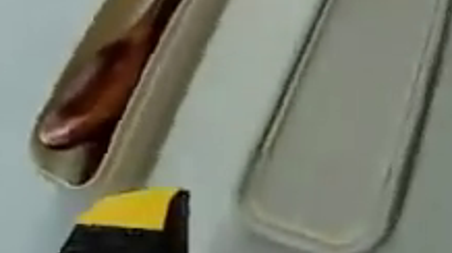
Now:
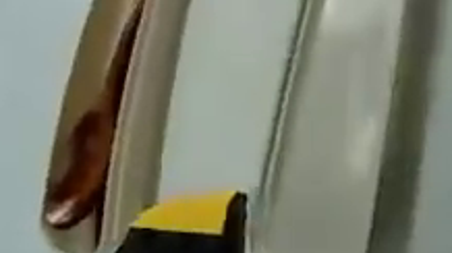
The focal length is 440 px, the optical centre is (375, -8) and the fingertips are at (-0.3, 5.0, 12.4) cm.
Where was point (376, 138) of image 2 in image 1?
[405, 131]
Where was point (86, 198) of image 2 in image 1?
[90, 125]
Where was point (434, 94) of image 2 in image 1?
[437, 110]
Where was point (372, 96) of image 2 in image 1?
[391, 94]
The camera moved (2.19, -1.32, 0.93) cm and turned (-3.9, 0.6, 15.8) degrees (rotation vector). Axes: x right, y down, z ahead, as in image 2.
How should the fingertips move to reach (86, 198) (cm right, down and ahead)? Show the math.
Same point in image 1: (90, 125)
Lens distortion: too large to triangulate
Depth ≈ 13.6 cm
Right of the camera ≈ -11.8 cm
Down from the camera ≈ 8.4 cm
Offset = (right, down, depth) − fingertips = (-11.8, 8.4, 13.6) − (-0.3, 5.0, 12.4) = (-11.5, 3.4, 1.2) cm
Is that point where the fingertips would close? no
